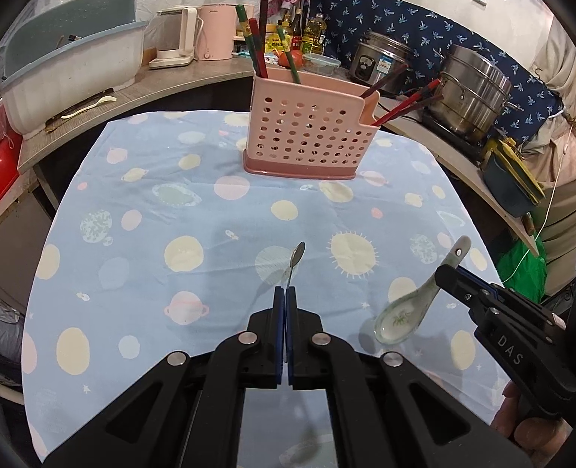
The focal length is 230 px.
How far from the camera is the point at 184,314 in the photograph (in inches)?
7.71

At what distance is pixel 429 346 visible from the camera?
211 mm

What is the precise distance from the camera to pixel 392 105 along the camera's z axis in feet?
2.314

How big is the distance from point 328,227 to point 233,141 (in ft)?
0.721

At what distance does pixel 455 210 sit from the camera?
364 mm

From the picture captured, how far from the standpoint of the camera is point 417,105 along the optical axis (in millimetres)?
243

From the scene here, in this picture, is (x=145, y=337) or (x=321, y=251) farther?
(x=321, y=251)

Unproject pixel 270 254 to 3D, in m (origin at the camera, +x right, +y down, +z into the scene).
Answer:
(-0.019, 0.023, 0.255)

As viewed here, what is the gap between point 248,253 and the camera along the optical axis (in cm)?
25.1

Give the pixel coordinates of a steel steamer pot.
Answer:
(473, 91)

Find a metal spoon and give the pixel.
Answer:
(296, 257)

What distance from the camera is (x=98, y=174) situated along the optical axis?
26.5 centimetres

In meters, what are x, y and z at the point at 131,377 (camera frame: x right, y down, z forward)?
(-0.143, 0.132, 0.143)

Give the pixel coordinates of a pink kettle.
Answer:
[214,31]

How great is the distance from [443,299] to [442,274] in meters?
0.148

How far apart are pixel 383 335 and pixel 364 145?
266 millimetres

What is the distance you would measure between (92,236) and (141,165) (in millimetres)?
138

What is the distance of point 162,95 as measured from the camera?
1.272ft

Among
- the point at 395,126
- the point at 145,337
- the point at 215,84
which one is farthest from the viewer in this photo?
the point at 395,126

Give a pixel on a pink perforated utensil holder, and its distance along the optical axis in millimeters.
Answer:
(308, 139), 293 millimeters

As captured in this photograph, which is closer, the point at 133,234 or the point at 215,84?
the point at 133,234
